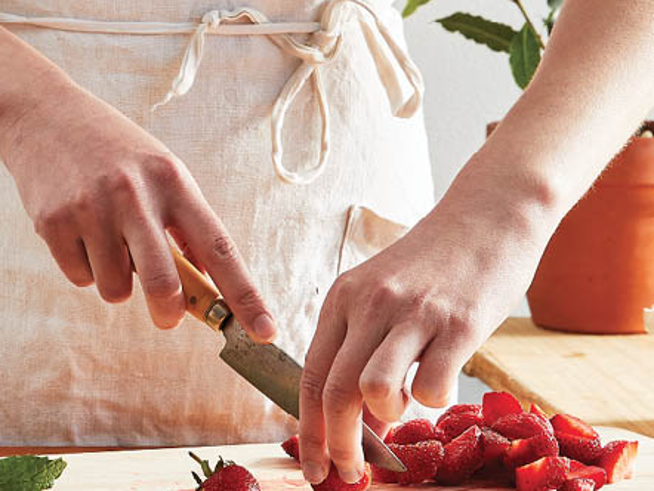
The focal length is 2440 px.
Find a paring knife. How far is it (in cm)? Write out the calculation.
Position in the image: (259, 357)
Endpoints: (173, 259), (401, 472)
Span in pixels = √((401 − 173)² + (472 − 259)²) = 312 px
Actual span ≈ 15.3 cm
Depth = focal length × actual span / span in pixels = 2440 × 15.3 / 312 = 119.7 cm
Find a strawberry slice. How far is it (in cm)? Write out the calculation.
Position in the image: (413, 462)
Endpoints: (376, 479), (441, 450)
Span in pixels = √((441 − 376)² + (479 − 450)²) = 71 px
Actual span ≈ 3.5 cm
Depth = focal length × actual span / span in pixels = 2440 × 3.5 / 71 = 120.3 cm
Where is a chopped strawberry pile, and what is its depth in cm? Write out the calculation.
Position in the image: (497, 453)
Endpoints: (287, 453), (636, 450)
Span in pixels = √((636 − 287)² + (453 − 450)²) = 349 px
Actual span ≈ 17.2 cm
Depth = focal length × actual span / span in pixels = 2440 × 17.2 / 349 = 120.3 cm
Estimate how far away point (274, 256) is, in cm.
141.3
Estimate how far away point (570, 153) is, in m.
1.184
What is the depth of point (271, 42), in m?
1.408
